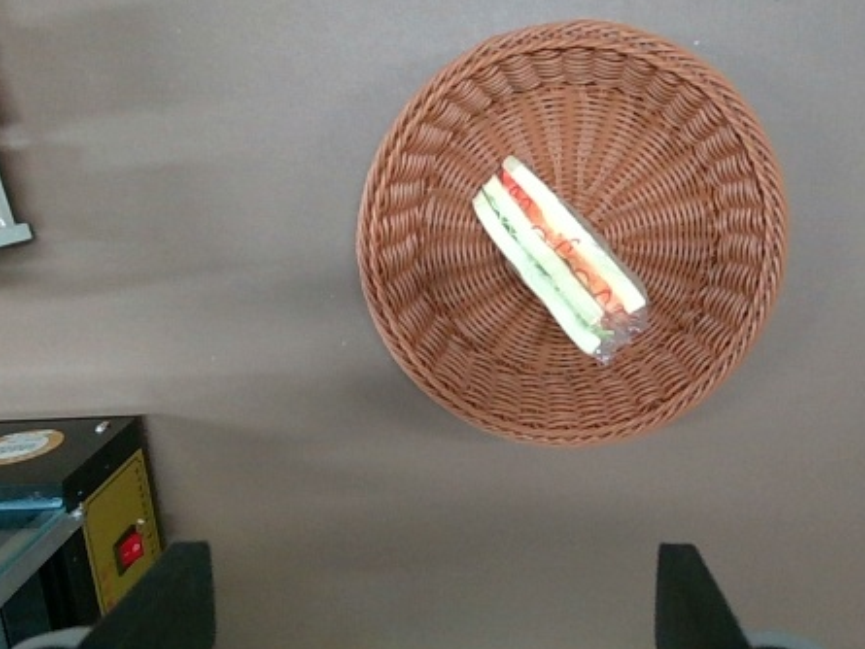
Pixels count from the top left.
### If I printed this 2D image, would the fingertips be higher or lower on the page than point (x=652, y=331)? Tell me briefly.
The fingertips are lower in the 2D image.

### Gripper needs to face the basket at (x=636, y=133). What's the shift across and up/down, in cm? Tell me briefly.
Jog 11.3 cm right and 11.6 cm up.

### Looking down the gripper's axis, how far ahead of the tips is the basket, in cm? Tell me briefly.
The basket: 39.6 cm.

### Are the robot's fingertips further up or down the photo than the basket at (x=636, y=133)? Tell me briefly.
In the photo, the robot's fingertips appear further down.

